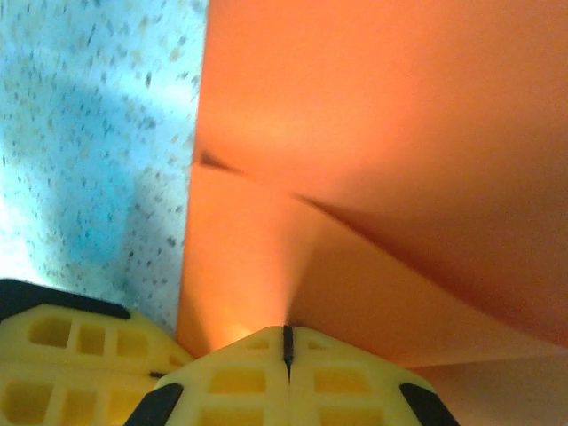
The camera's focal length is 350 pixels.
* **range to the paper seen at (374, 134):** 7.0 cm.
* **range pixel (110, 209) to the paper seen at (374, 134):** 9.6 cm.
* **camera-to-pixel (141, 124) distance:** 10.4 cm.
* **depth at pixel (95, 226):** 13.0 cm.
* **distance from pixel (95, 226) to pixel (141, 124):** 5.0 cm.
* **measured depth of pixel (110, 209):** 12.2 cm.
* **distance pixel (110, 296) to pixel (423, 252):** 12.2 cm.
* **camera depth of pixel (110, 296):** 13.8 cm.
